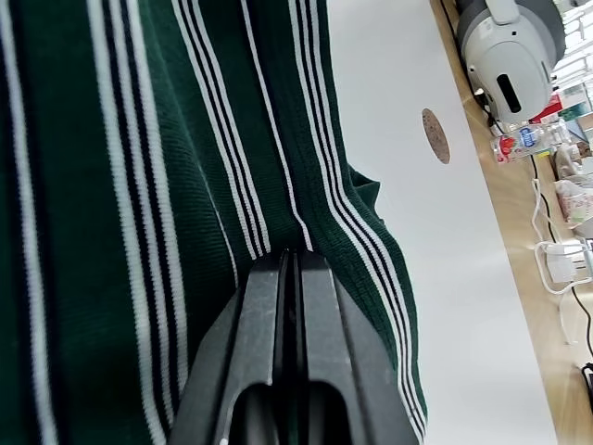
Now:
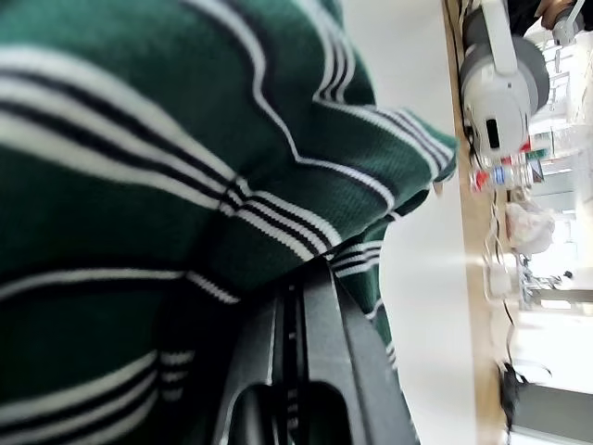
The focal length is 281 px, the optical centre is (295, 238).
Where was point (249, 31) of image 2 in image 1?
out of view
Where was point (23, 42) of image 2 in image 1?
out of view
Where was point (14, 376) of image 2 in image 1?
out of view
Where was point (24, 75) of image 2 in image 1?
out of view
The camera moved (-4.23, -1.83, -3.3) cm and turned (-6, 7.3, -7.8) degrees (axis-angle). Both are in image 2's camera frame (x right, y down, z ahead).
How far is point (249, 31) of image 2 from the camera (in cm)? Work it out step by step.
Match in image 1: out of view, so can't triangulate
Estimated depth ≈ 6.6 cm
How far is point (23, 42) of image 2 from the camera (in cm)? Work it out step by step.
Match in image 1: out of view, so can't triangulate
Estimated depth ≈ 4.6 cm
